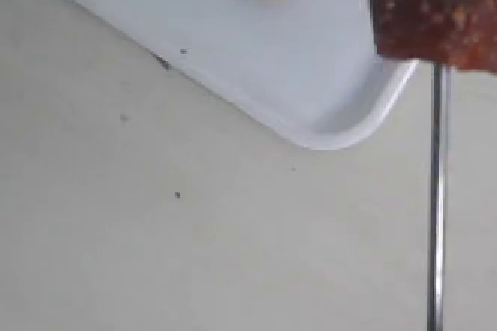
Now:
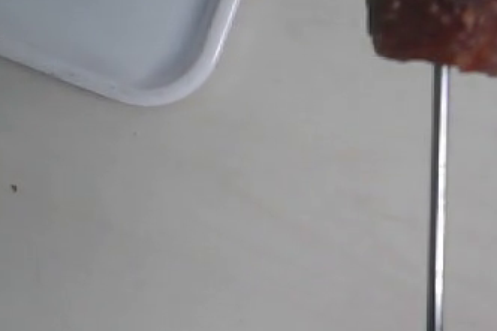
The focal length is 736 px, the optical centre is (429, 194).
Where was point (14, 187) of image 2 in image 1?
[177, 195]
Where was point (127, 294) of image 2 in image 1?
[265, 318]
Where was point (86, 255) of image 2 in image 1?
[234, 274]
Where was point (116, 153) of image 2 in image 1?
[276, 186]
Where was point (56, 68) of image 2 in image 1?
[236, 97]
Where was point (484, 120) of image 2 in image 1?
out of view
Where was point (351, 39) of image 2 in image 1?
out of view
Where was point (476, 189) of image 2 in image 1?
out of view
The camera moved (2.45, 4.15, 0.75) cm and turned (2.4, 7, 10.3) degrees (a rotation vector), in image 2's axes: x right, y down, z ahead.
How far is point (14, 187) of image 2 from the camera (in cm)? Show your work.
In image 1: (177, 195)
Lens distortion: small
Corrected for the turn = (177, 195) rotated by (-2.4, -7, -10.3) degrees = (79, 282)
Parallax in y = 282 - 187 = 95 px
Pixels from centre = 282 - 194 = 88 px
Depth = (focal length · move down - pixels from centre · move ahead) / parallax = (736 · 4.15 - 88 · 0.75) / 95 = (3054.4 - 66) / 95 = 2988.4 / 95 = 31.5 cm
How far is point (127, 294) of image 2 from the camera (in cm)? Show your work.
In image 1: (265, 318)
Lens distortion: small
Corrected for the turn = (265, 318) rotated by (-2.4, -7, -10.3) degrees = (195, 392)
Parallax in y = 392 - 294 = 98 px
Pixels from centre = 392 - 194 = 198 px
Depth = (focal length · move down - pixels from centre · move ahead) / parallax = (736 · 4.15 - 198 · 0.75) / 98 = (3054.4 - 148.5) / 98 = 2905.9 / 98 = 29.7 cm
